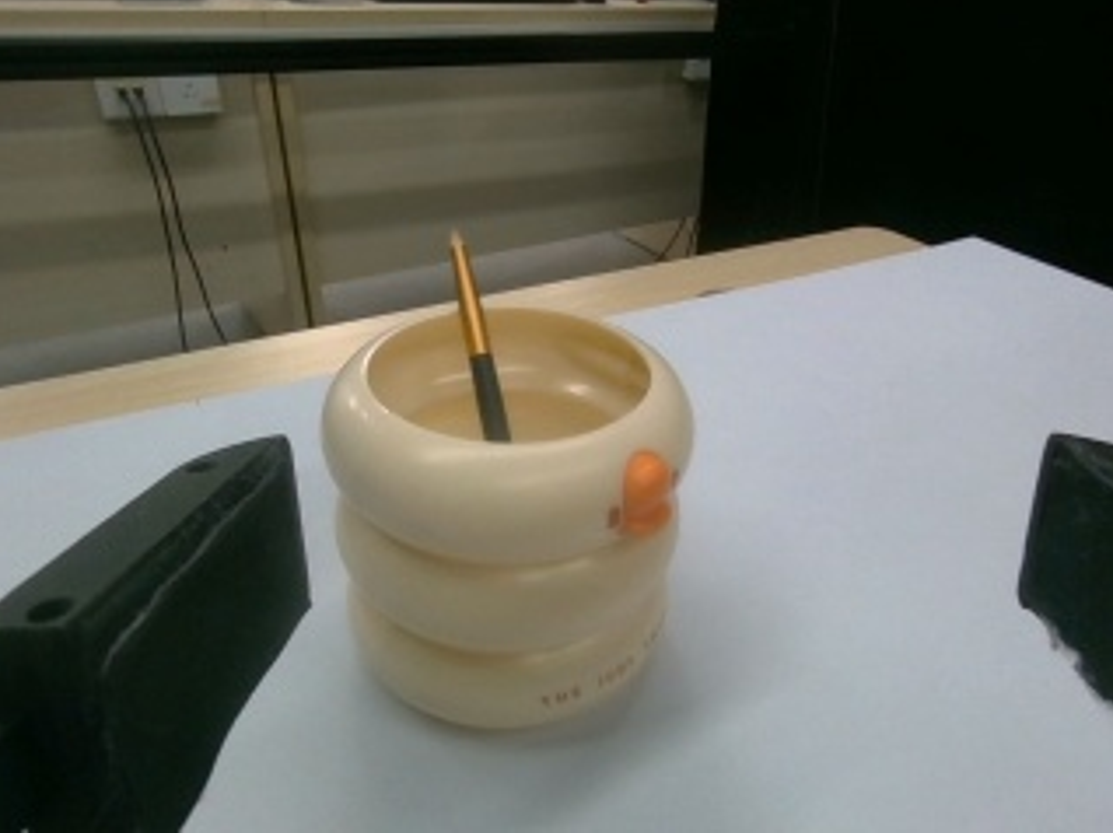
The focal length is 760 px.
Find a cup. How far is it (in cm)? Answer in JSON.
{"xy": [505, 537], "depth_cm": 17.8}
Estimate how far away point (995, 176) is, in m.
1.142
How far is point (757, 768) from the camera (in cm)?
21.8
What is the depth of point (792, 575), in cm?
28.5
